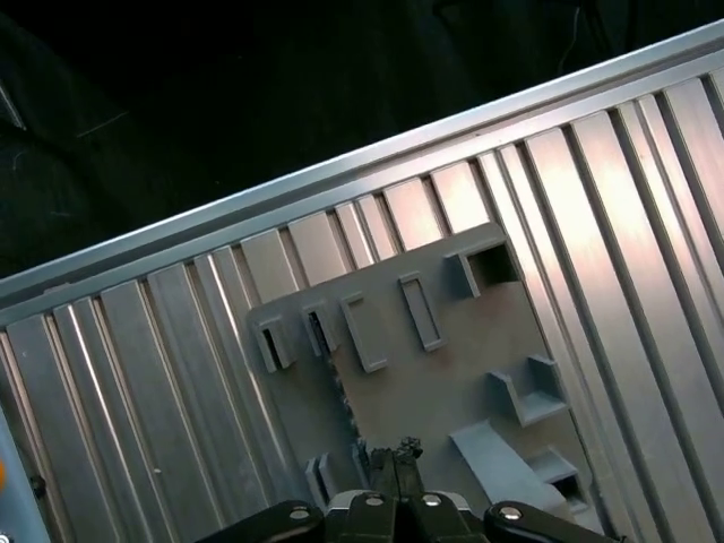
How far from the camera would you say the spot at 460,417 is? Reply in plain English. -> The depth is 13.4 inches.
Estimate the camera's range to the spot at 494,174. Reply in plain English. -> I'd estimate 13.9 inches.
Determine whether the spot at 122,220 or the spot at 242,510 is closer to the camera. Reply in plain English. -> The spot at 242,510 is closest.
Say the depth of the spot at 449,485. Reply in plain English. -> Approximately 13.4 inches.
